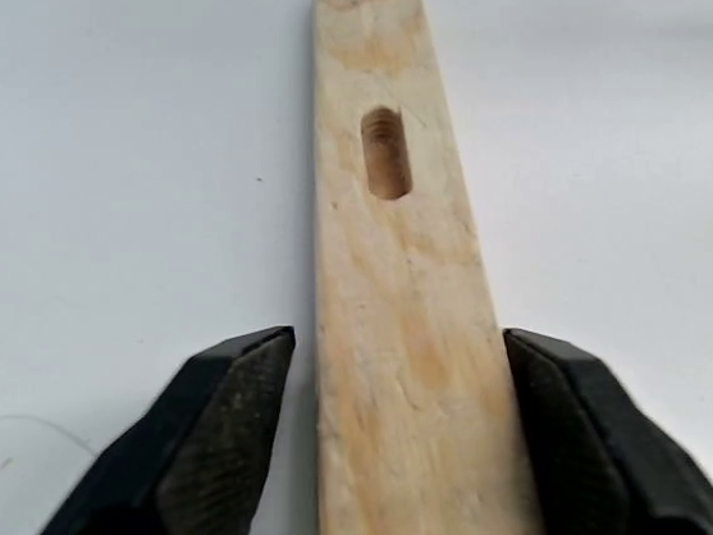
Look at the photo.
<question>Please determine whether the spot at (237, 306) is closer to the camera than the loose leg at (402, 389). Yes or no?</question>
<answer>no</answer>
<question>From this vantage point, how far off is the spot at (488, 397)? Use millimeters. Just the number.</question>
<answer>72</answer>
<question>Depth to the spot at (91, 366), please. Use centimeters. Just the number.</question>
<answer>10.4</answer>
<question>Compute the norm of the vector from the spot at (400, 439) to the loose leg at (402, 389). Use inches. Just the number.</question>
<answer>0.4</answer>
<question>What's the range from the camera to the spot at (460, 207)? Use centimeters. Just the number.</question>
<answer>9.3</answer>
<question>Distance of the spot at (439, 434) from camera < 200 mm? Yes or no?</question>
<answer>yes</answer>
